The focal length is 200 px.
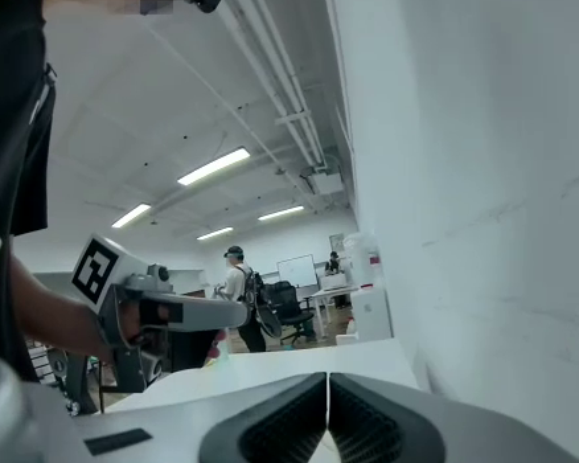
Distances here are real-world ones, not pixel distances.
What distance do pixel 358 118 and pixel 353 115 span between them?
23.1cm

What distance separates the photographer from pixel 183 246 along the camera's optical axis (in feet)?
18.434

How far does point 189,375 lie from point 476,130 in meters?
1.022

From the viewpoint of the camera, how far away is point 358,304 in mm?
1487

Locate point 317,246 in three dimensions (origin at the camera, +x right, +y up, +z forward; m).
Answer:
(0.692, -0.368, 4.884)

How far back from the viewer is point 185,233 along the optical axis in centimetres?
556.1

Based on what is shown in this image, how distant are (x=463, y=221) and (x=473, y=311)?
0.145 meters

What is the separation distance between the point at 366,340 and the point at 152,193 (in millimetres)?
4958

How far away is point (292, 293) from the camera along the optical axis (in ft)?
11.808

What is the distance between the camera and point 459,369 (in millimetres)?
244

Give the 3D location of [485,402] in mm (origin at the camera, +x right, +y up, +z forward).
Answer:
(294, -256, 139)

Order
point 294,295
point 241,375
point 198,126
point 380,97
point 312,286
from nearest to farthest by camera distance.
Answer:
point 380,97, point 241,375, point 198,126, point 294,295, point 312,286

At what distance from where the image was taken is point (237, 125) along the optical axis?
9.702 ft

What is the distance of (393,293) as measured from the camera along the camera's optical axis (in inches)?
42.58

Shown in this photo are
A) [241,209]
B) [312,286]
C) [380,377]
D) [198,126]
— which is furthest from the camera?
[241,209]

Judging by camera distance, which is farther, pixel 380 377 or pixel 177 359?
pixel 380 377

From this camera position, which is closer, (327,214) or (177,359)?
(177,359)

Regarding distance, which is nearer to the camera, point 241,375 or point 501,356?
point 501,356

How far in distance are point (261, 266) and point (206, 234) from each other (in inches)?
70.23

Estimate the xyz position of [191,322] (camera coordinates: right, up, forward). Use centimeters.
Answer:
(-9.5, -8.0, 16.9)

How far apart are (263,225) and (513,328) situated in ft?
17.382

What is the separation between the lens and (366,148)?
104.4cm

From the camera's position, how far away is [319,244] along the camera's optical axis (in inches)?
192.02
